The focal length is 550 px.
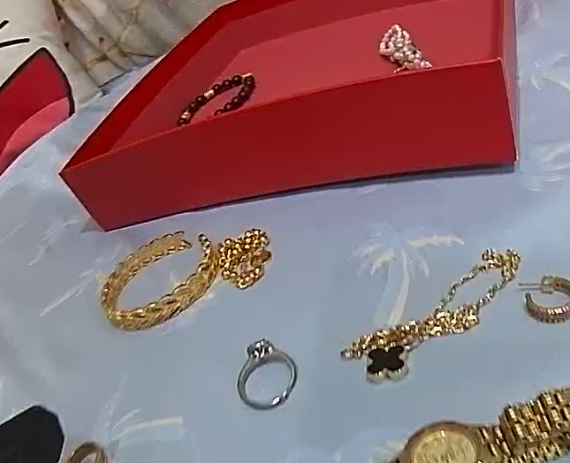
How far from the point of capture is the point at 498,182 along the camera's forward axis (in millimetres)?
218

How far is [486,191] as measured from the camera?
0.706 ft

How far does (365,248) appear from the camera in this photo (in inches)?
8.32

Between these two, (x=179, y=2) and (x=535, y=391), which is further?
(x=179, y=2)

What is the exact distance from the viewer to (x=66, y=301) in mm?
275

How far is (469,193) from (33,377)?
0.211 m

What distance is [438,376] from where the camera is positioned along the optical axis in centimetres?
14.9

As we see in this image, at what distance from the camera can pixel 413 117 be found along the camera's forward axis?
0.217m

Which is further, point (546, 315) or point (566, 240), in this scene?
point (566, 240)

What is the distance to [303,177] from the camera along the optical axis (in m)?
0.256

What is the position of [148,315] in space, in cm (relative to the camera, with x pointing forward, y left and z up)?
(22.9, 5.9, -3.3)

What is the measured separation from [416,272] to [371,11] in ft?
1.005

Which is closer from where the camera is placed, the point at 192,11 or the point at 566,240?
the point at 566,240

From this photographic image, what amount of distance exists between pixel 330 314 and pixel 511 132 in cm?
10.4

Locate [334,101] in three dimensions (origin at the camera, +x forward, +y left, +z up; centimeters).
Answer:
(22.2, -1.8, 5.4)

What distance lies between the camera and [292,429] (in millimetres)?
153

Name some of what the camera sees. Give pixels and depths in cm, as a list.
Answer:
- gold watch (483,453): 11.8 cm

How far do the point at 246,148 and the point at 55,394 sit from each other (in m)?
0.135
